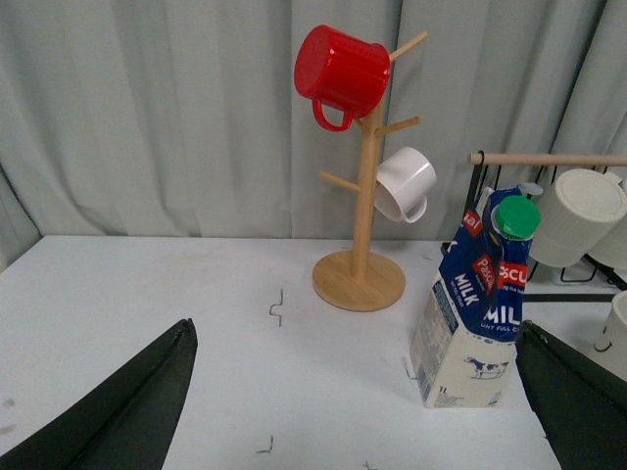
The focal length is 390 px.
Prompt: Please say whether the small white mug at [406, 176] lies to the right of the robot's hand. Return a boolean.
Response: True

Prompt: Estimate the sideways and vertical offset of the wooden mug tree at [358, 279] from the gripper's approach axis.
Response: Go 5.1 centimeters right and 23.3 centimeters down.

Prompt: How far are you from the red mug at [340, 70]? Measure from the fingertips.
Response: I estimate 29.5 centimeters.

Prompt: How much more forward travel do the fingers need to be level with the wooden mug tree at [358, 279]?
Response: 34.4 centimeters ahead.

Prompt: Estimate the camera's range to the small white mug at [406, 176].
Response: About 45.5 centimeters.

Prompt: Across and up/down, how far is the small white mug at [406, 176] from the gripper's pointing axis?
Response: You'd move 10.0 centimeters right and 9.3 centimeters down.

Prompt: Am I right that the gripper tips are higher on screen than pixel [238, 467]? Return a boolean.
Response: True.

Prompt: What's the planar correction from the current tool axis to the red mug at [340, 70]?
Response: It's 1.5 centimeters right and 2.8 centimeters up in the gripper's frame.

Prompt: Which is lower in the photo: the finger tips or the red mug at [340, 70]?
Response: The finger tips are lower in the photo.

